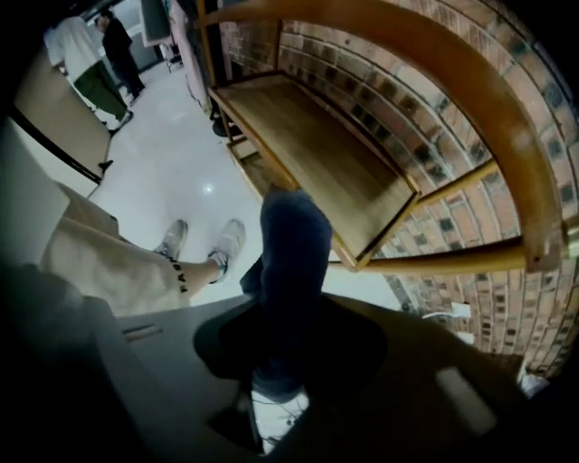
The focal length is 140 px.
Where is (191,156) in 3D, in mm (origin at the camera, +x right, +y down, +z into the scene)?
(-636, -457, 707)

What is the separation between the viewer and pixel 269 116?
0.933ft

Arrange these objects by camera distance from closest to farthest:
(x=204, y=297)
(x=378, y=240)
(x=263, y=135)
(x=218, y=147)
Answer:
(x=378, y=240) < (x=263, y=135) < (x=204, y=297) < (x=218, y=147)

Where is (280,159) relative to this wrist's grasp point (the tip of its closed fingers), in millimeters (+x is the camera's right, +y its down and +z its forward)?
(-11, -185, 140)

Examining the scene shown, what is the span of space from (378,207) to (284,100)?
398mm

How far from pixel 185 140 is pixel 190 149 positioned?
0.414 feet

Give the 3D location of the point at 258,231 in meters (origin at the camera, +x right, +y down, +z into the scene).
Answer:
(-0.156, 0.016, 0.655)

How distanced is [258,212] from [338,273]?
51.3 cm

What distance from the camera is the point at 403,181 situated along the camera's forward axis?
29.3 cm

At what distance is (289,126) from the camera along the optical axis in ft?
0.931

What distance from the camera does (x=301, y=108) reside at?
1.047ft

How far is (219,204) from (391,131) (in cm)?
77.4

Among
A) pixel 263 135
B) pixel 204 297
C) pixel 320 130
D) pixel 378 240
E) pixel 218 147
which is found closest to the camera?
pixel 378 240

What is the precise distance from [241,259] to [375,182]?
0.602 m

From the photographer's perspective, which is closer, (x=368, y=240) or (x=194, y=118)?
(x=368, y=240)

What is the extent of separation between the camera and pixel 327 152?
0.276m

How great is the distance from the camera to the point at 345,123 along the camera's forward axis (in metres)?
0.325

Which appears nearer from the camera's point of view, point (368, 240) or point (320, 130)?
point (368, 240)

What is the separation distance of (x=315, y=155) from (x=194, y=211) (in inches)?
26.42

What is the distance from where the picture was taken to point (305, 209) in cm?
9.7

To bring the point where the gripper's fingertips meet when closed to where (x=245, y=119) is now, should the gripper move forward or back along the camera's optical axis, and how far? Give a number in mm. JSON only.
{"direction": "forward", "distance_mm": 162}

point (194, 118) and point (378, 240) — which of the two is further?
point (194, 118)

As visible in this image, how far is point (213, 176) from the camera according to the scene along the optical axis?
69.2 centimetres

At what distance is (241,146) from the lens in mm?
603

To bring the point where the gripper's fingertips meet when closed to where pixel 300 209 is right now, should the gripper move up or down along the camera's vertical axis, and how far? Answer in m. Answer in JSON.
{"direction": "up", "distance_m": 0.066}

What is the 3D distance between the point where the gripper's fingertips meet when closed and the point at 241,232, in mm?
576

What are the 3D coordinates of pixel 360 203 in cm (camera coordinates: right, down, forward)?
(13.7, -4.7, 24.7)
